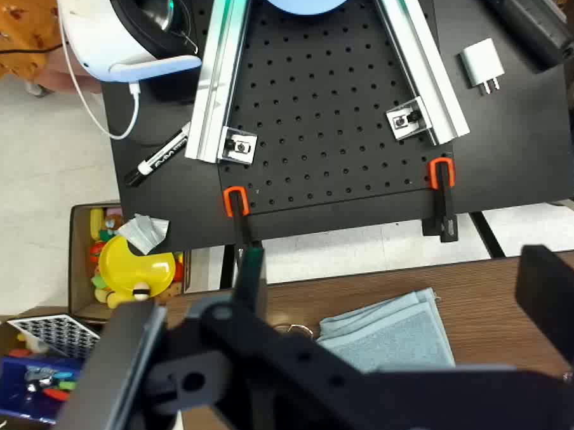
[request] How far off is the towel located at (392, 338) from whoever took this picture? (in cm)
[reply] 64.8
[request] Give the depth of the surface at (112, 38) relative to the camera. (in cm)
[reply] 53.3
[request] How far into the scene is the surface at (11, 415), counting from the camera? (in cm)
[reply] 133.0
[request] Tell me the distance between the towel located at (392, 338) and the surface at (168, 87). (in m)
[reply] 0.471
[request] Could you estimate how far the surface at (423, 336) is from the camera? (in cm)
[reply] 64.1
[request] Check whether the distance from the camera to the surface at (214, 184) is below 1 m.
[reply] yep
